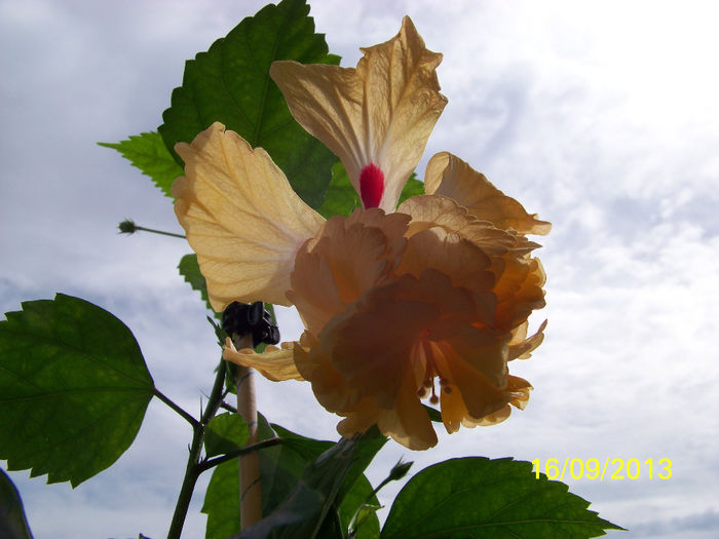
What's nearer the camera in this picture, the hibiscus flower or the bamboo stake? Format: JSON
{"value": "hibiscus flower"}

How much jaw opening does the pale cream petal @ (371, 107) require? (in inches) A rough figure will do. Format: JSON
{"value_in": 3}

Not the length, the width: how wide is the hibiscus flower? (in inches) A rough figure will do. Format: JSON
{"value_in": 6}

